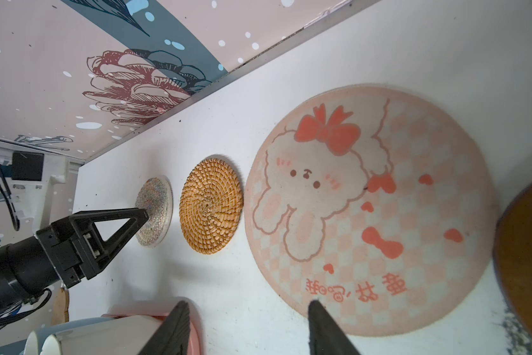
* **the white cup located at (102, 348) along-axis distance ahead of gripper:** 2.2 in
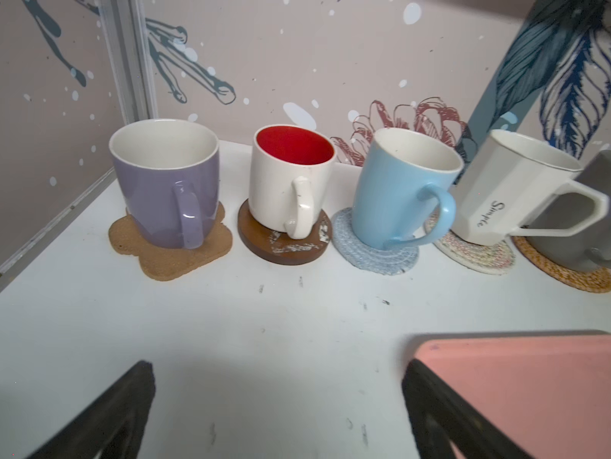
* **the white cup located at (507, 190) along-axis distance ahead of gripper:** 7.4 in
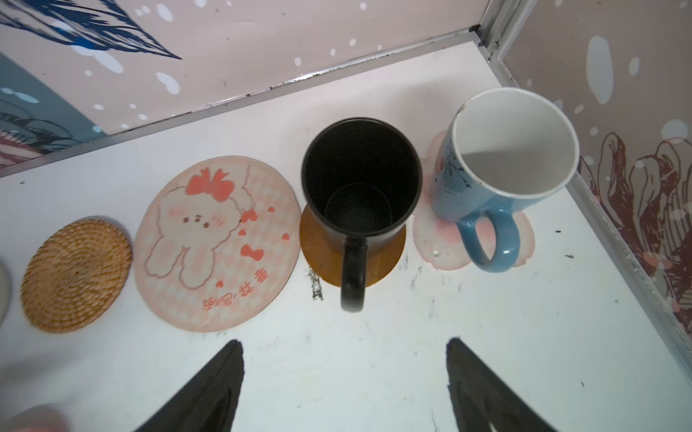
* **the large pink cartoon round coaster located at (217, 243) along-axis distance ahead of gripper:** 6.1 in
